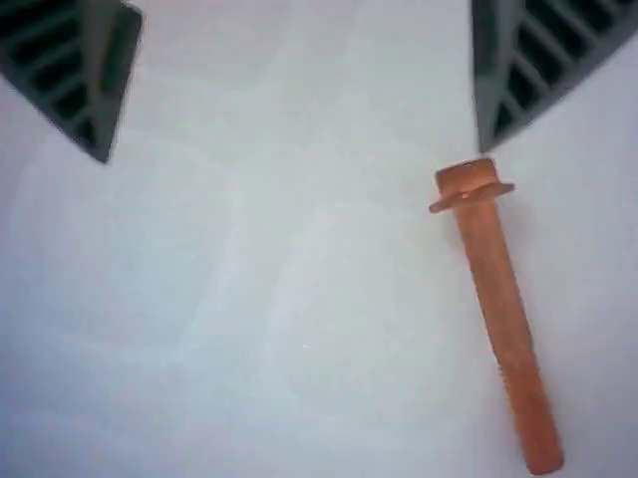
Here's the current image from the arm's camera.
- Has the spot at (176, 308) got more than 0.1 m of space between it and the camera? (Y/N)
- Y
- The spot at (291, 319) — depth? Give it in m.
- It's about 0.242 m away.
- what depth is the spot at (229, 280) at
Give it in m.
- About 0.238 m.
- Range to the spot at (352, 288)? Give it in m.
- Its depth is about 0.239 m.
- How far is the spot at (211, 273) from me, looking through this camera? Give it in m.
- 0.238 m from the camera.
- Give the 3D distance separating the spot at (352, 288) and the spot at (211, 273). Give it in m.
- ~0.074 m
